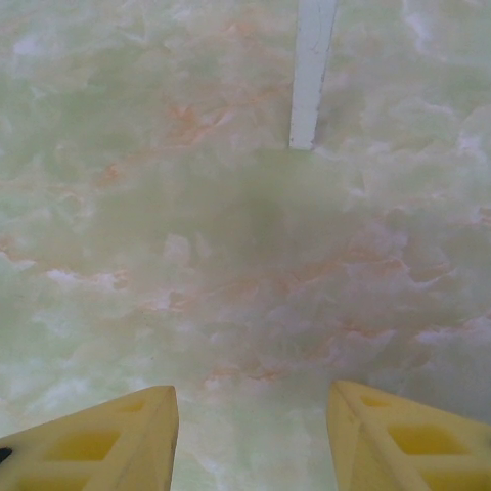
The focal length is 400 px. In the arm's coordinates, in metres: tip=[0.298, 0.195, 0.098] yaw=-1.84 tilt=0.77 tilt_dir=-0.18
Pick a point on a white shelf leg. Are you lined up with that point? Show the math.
White shelf leg: at (314, 71)
Going straight down, the gripper lands at: (268, 392)
Offset right in the picture: about 0.024 m
Offset up in the picture: about 0.113 m
Picture right, in the arm's axes = (cos(yaw), sin(yaw)) = (cos(-1.84), sin(-1.84)) = (-0.266, -0.964)
Picture up, in the arm's axes = (-sin(yaw), cos(yaw)) = (0.964, -0.266)
Move = offset right * picture right + offset up * picture up = 0.024 * (-0.266, -0.964) + 0.113 * (0.964, -0.266) = (0.103, -0.053) m
Target = tip + move = (0.298, 0.195) + (0.103, -0.053) = (0.401, 0.142) m
Distance to move = sqrt(0.103^2 + (-0.053)^2) = 0.116 m
Lined up (within 0.02 m)? 0.116 >= 0.02, so no
